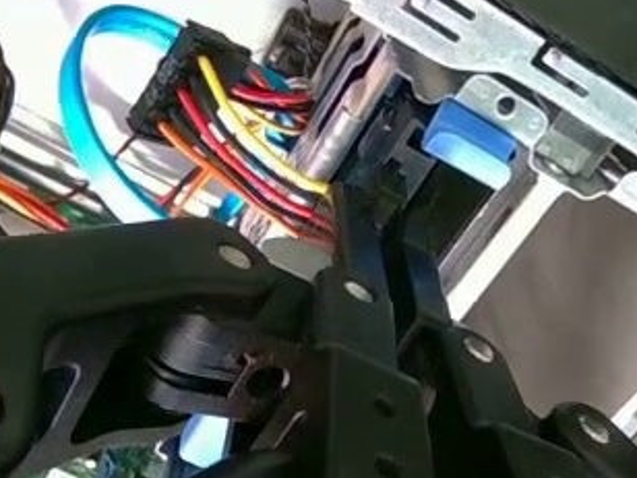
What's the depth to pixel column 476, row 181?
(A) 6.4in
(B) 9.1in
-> (A) 6.4in
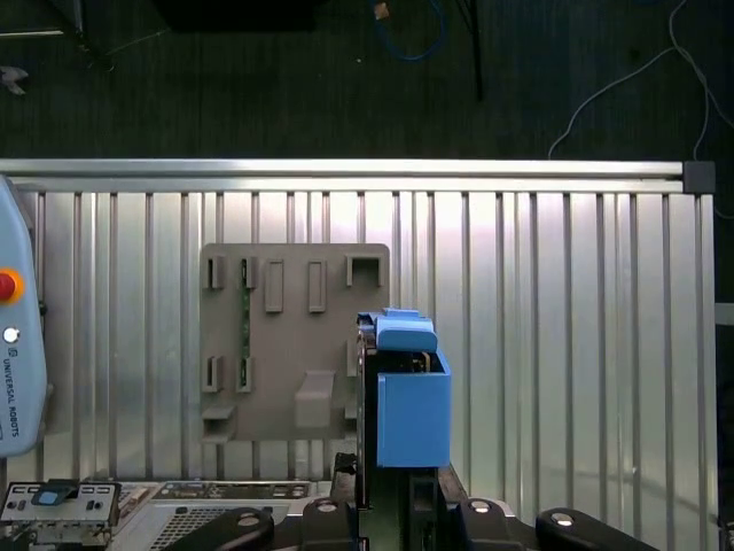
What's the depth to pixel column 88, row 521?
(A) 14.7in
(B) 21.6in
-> (A) 14.7in
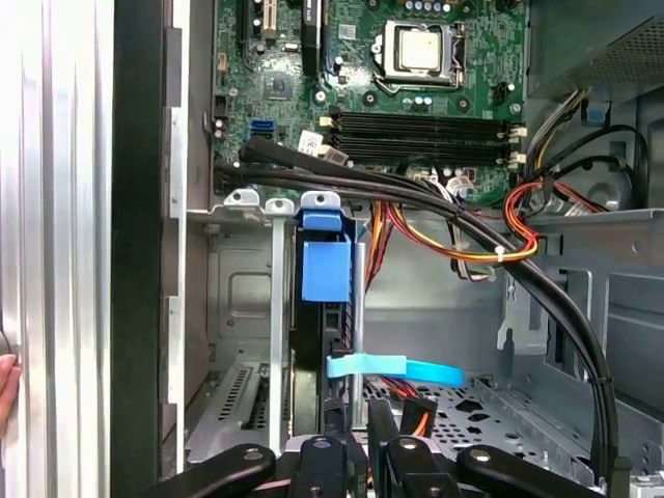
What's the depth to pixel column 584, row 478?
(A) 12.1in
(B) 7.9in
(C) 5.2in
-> (B) 7.9in
